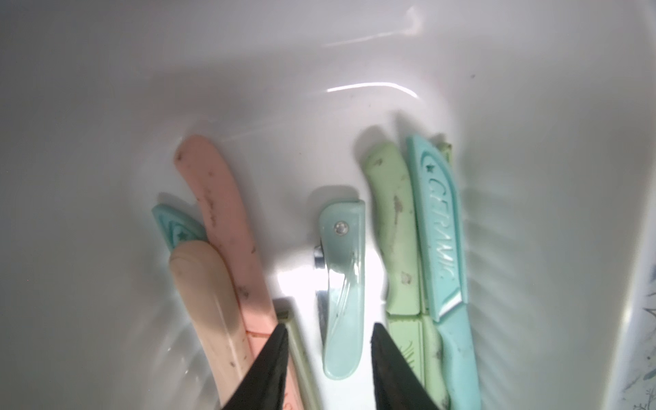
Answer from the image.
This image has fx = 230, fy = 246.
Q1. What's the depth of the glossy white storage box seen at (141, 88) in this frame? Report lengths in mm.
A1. It's about 89 mm away.

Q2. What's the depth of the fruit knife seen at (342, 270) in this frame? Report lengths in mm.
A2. It's about 115 mm away.

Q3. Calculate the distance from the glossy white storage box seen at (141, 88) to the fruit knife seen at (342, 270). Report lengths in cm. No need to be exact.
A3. It comes to 11 cm.

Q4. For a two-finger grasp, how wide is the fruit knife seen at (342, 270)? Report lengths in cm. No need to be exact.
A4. Close to 2 cm.

